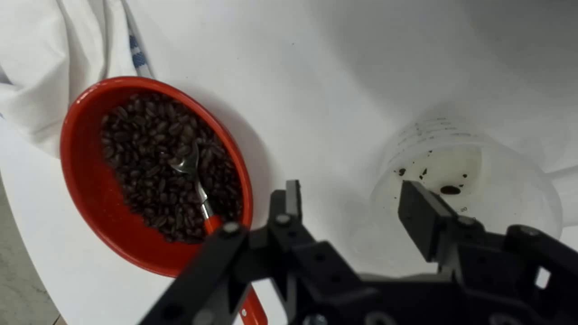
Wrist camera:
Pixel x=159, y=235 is 3 cm above the work surface.
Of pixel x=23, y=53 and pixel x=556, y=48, pixel x=23, y=53 is higher.
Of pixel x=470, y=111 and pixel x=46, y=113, pixel x=46, y=113 is higher.
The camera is 24 cm above the work surface.
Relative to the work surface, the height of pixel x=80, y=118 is 5 cm.
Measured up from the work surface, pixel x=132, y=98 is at 3 cm.
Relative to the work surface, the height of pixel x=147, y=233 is 3 cm.
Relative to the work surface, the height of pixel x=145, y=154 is 2 cm.
